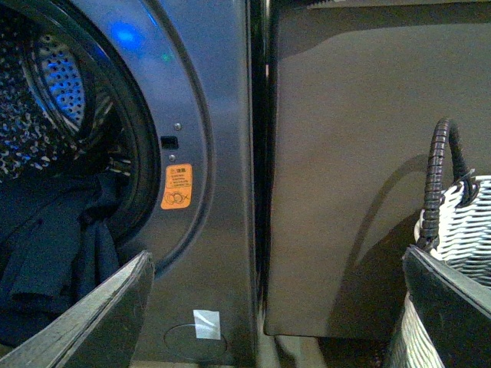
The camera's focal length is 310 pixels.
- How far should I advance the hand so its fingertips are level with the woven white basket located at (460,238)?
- 8.7 inches
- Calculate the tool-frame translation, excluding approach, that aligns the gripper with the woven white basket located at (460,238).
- right: 10.2 inches, down: 6.8 inches
